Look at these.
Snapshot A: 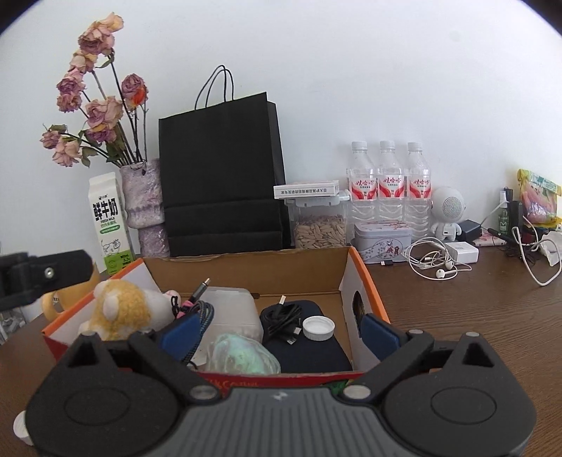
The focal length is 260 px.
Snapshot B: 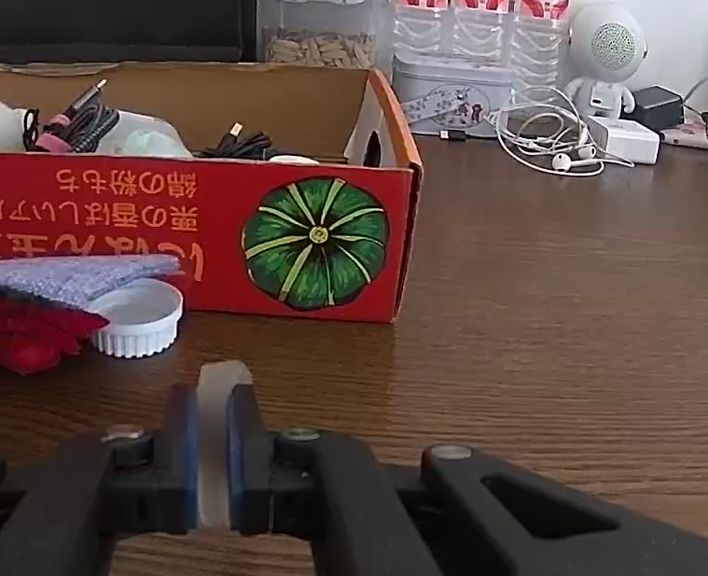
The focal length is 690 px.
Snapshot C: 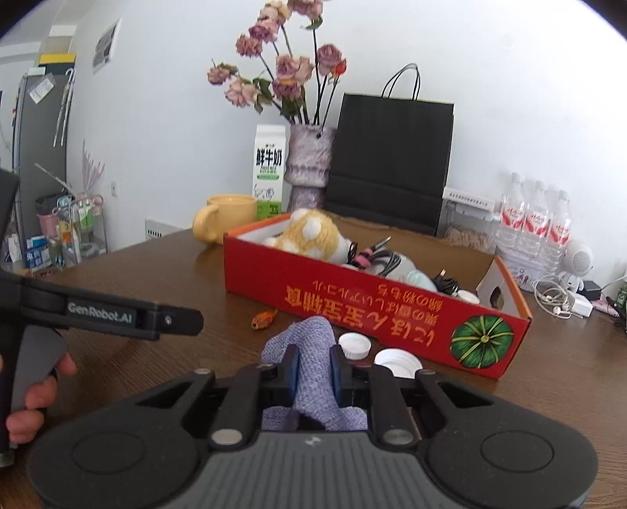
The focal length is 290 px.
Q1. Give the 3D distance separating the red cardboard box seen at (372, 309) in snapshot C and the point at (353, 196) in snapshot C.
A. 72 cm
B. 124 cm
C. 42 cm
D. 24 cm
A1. C. 42 cm

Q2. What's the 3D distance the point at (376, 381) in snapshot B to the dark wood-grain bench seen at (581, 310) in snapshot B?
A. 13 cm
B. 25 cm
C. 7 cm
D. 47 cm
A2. A. 13 cm

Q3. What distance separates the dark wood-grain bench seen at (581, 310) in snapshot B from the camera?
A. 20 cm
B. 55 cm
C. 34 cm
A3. C. 34 cm

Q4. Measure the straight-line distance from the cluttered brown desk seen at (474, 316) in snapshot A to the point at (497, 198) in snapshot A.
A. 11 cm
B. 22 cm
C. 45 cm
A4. C. 45 cm

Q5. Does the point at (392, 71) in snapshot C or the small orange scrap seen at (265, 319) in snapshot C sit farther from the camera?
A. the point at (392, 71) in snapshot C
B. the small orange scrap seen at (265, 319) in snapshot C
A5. A. the point at (392, 71) in snapshot C

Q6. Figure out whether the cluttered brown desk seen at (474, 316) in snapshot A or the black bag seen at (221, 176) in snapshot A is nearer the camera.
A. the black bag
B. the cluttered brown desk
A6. B. the cluttered brown desk

